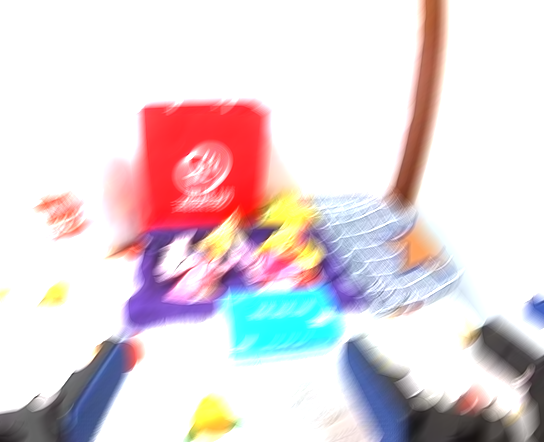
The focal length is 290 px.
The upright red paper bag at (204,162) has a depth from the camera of 50.2 cm.
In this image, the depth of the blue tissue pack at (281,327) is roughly 34.5 cm.
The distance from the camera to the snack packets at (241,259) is 49.3 cm.
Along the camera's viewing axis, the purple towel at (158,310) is 37.3 cm out.
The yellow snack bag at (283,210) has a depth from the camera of 64.1 cm.
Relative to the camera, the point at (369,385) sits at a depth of 8.3 cm.
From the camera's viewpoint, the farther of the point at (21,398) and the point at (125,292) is the point at (125,292).
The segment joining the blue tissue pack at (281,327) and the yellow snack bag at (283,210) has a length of 33.6 cm.
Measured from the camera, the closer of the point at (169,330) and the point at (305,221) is the point at (169,330).
